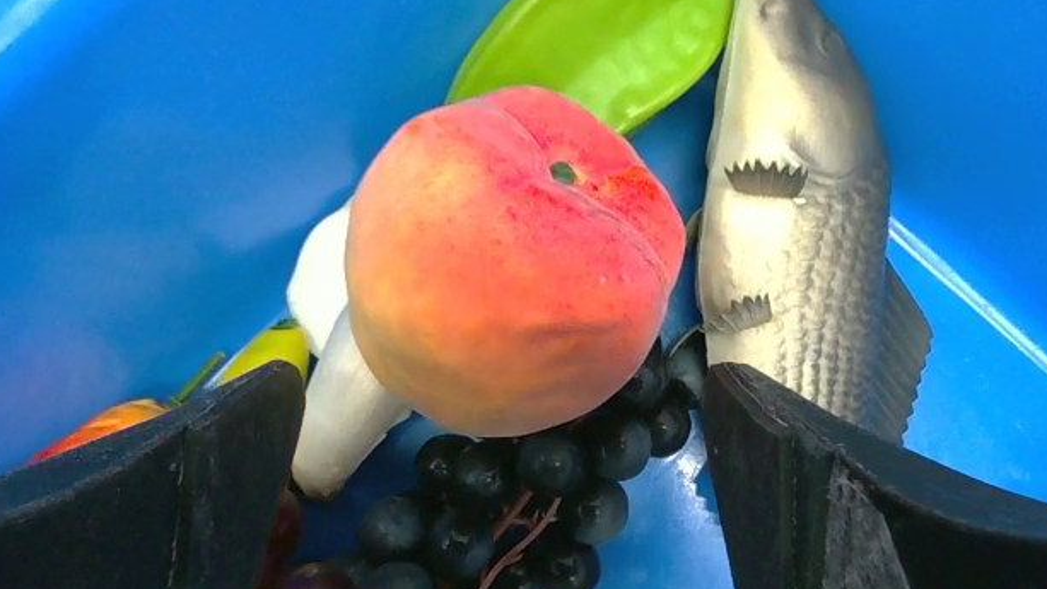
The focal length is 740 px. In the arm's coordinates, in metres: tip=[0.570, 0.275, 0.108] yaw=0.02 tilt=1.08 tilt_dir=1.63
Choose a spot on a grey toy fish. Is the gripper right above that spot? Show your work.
Grey toy fish: pixel (813, 316)
Spot straight below the gripper: (499, 376)
Offset right in the picture ≈ 0.079 m
Offset up in the picture ≈ 0.019 m
Picture right, in the arm's axes = (cos(yaw), sin(yaw)) = (cos(0.02), sin(0.02)) = (1.000, 0.020)
Picture up, in the arm's axes = (-sin(yaw), cos(yaw)) = (-0.020, 1.000)
Move = offset right × picture right + offset up × picture up = 0.079 × (1.000, 0.020) + 0.019 × (-0.020, 1.000) = (0.079, 0.021) m
Target = tip + move = (0.570, 0.275) + (0.079, 0.021) = (0.649, 0.296) m
Distance to move = √(0.079² + 0.021²) = 0.082 m
Lined up (within 0.02 m)? 0.082 ≥ 0.02, so no
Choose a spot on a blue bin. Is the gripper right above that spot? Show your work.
Blue bin: pixel (89, 156)
Spot straight below the gripper: (499, 376)
Offset right in the picture ≈ -0.079 m
Offset up in the picture ≈ 0.042 m
Picture right, in the arm's axes = (cos(yaw), sin(yaw)) = (cos(0.02), sin(0.02)) = (1.000, 0.020)
Picture up, in the arm's axes = (-sin(yaw), cos(yaw)) = (-0.020, 1.000)
Move = offset right × picture right + offset up × picture up = -0.079 × (1.000, 0.020) + 0.042 × (-0.020, 1.000) = (-0.080, 0.040) m
Target = tip + move = (0.570, 0.275) + (-0.080, 0.040) = (0.490, 0.315) m
Distance to move = √((-0.080)² + 0.040²) = 0.089 m
Lined up (within 0.02 m)? 0.089 ≥ 0.02, so no
